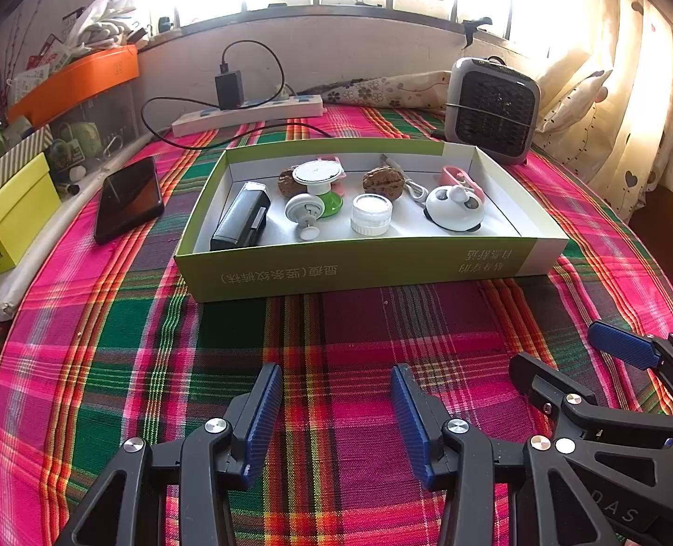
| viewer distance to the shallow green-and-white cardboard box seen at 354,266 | 14.4 cm. |
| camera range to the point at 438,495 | 8.4 cm. |
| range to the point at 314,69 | 46.1 cm. |
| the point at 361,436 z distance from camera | 10.4 cm. |
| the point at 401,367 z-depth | 10.6 cm. |
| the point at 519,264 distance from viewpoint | 15.9 cm. |
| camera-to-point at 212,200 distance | 18.6 cm. |
